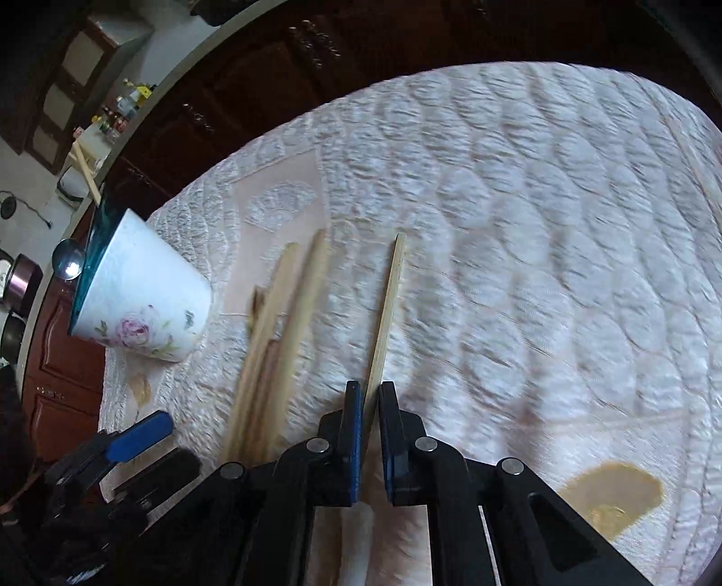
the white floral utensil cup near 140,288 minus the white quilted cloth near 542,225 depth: 0.031 m
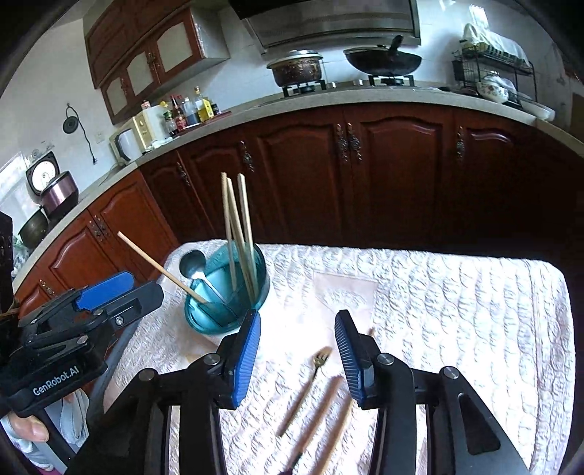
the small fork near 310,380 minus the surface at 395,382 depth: 0.204 m
